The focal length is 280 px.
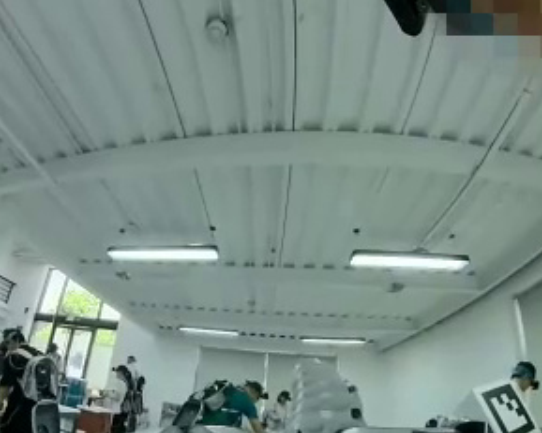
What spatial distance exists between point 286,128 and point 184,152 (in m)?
0.714

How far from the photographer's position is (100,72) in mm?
1572

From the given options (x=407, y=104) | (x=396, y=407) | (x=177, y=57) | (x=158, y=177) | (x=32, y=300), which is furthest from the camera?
(x=396, y=407)

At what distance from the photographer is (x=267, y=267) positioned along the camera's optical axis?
144.25 inches

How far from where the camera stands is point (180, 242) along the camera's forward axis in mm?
3178

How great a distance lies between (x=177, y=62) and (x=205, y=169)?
0.898 metres

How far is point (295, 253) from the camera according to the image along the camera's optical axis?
3.409 m

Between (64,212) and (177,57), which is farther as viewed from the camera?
(64,212)

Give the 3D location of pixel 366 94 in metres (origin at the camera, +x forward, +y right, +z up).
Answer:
(1.873, 0.614, 0.770)

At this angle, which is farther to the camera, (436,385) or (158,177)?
(436,385)

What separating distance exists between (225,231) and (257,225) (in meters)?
0.353

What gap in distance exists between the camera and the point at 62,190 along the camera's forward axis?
233.0 cm

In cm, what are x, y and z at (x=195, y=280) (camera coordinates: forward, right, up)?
(374.5, -100.8, -85.9)

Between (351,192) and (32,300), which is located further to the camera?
(32,300)

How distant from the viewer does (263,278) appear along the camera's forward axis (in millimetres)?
3607

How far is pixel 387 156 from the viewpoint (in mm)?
1994

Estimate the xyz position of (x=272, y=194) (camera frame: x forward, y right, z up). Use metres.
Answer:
(2.604, 0.018, 0.197)

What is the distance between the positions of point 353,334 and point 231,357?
2.142 meters

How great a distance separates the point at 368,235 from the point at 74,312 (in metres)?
4.818

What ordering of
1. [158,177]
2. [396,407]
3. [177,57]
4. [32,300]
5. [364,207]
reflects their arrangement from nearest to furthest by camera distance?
[177,57], [158,177], [364,207], [32,300], [396,407]

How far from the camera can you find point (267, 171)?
2392 mm

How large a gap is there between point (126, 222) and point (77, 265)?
146.6 centimetres

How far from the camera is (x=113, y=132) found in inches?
76.67
